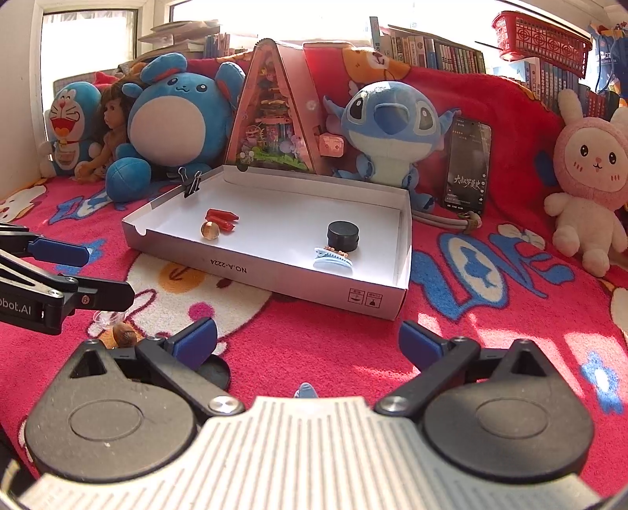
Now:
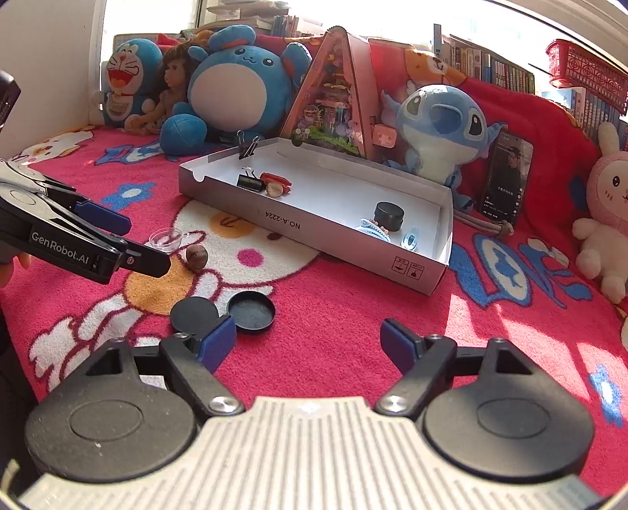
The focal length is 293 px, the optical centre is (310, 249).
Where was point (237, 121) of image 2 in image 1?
[180, 155]
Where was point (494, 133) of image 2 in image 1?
[447, 122]
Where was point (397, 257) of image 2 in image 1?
[352, 289]
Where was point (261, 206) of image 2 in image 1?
[205, 254]
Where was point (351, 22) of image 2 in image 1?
[287, 28]
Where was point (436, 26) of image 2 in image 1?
[372, 18]
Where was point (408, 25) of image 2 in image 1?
[345, 22]
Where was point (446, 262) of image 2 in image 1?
[405, 282]
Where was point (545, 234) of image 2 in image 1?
[516, 217]
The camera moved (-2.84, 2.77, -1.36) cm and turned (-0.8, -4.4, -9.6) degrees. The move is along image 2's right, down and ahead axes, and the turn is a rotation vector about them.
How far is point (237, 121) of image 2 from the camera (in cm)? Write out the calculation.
In image 1: (180, 155)
Lens distortion: too large to triangulate
Depth ≈ 47.3 cm
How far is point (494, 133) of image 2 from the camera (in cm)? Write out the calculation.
In image 1: (447, 122)
Lens distortion: too large to triangulate
Depth ≈ 39.6 cm
